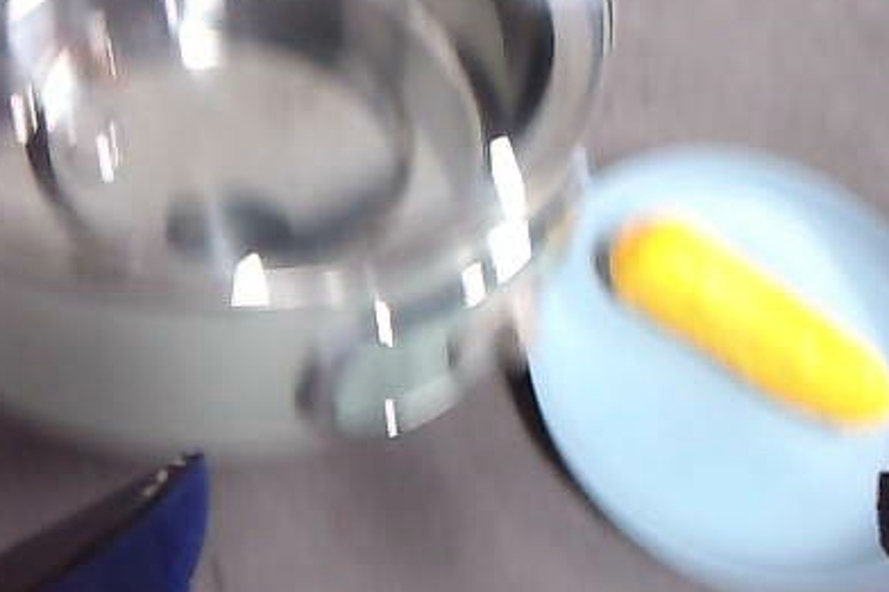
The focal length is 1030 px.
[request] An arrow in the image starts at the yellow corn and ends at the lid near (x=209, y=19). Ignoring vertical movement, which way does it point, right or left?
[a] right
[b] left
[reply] [b] left
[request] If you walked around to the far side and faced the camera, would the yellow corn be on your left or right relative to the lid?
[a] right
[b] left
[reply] [b] left
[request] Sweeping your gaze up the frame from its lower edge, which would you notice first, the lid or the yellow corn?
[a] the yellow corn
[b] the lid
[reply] [a] the yellow corn
